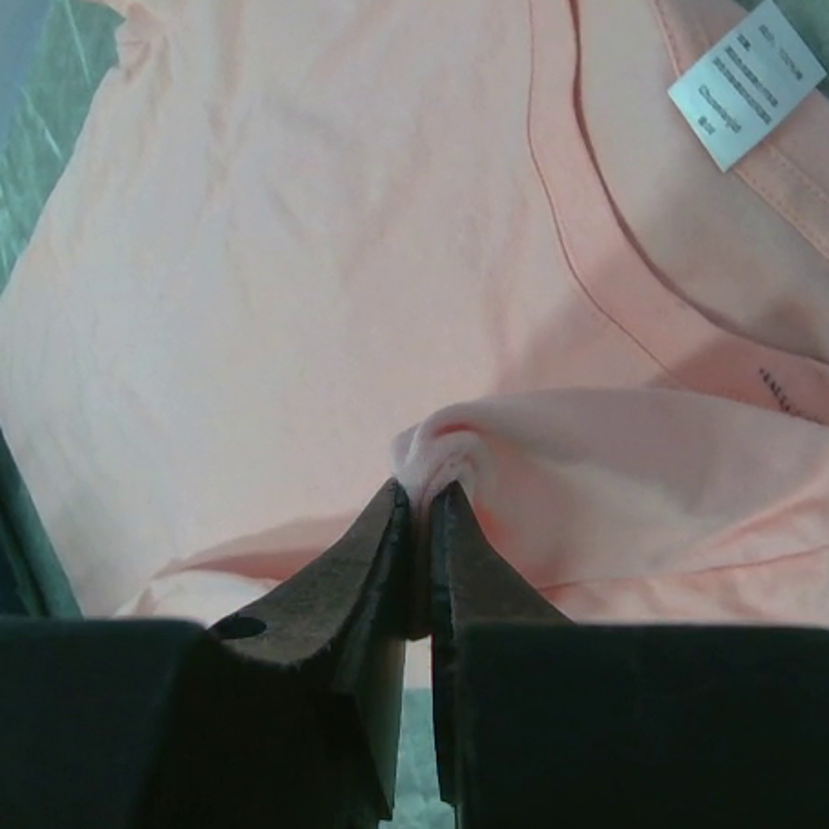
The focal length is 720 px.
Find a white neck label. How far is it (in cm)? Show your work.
Pixel: (740, 90)
Opposite edges: (693, 132), (798, 38)
Size in the image = sqrt((798 - 693)**2 + (132 - 38)**2) = 141 px
Physical size ~ 3.4 cm
Depth = focal length * physical size / size in the image = 720 * 3.4 / 141 = 17.4 cm
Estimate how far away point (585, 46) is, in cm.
21.8
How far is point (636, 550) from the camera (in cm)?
20.3
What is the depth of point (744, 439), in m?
0.180
